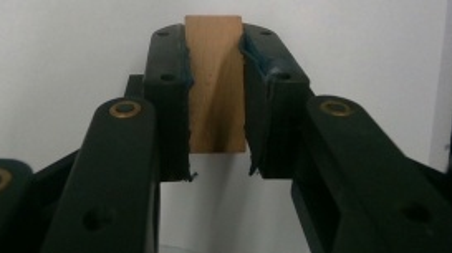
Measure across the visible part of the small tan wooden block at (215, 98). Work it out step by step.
True size ≈ 3.8 cm
Edge pixels: (214, 16), (216, 150)
Size in pixels = √((216 - 214)² + (150 - 16)²) = 134 px
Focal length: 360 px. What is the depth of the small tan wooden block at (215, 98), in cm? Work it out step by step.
Depth = focal length · true size / size in pixels = 360 · 3.8 / 134 = 10.2 cm
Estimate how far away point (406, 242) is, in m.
0.048
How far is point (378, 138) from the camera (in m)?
0.069
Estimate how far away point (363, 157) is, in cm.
6.4
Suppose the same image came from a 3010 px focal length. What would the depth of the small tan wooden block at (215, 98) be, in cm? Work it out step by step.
Depth = focal length · true size / size in pixels = 3010 · 3.8 / 134 = 85.4 cm
